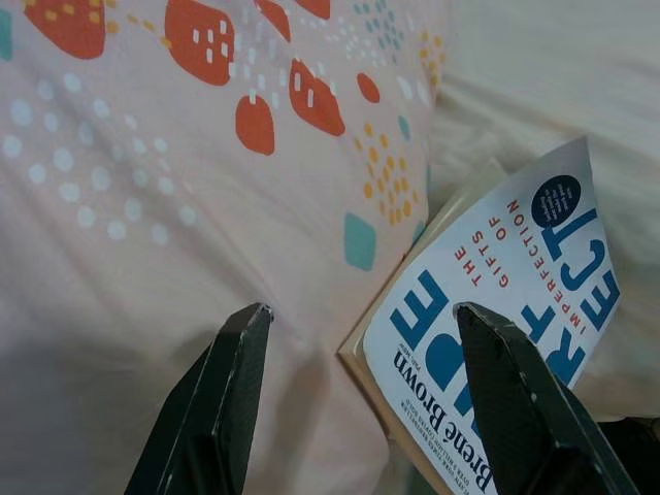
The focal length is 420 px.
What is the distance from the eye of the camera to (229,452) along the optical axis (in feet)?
0.253

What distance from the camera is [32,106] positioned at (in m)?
0.136

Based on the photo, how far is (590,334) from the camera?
0.939 ft

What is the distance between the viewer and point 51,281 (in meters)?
0.128

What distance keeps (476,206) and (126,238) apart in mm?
184

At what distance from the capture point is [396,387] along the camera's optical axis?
0.680 feet

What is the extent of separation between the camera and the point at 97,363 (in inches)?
5.12

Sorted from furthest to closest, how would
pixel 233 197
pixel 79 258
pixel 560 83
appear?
1. pixel 560 83
2. pixel 233 197
3. pixel 79 258

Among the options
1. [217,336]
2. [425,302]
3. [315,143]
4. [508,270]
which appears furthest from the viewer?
[508,270]

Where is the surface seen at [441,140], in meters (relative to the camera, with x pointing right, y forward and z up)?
(0.090, 0.348, 0.091)

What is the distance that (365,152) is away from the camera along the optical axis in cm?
21.8

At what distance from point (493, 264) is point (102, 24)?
22.6cm

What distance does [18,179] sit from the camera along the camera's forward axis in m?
0.129

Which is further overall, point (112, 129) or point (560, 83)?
point (560, 83)

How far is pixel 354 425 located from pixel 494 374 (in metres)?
0.114

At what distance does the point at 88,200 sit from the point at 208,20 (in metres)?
0.101

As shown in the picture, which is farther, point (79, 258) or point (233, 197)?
point (233, 197)

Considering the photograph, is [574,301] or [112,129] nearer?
[112,129]

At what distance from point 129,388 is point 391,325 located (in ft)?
0.396

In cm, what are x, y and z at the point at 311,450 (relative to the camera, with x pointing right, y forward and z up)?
(-0.8, 17.4, -8.2)

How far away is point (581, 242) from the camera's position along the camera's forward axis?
10.90 inches

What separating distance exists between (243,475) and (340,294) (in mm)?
108

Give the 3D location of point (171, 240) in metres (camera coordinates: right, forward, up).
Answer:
(-0.057, 0.149, 0.004)
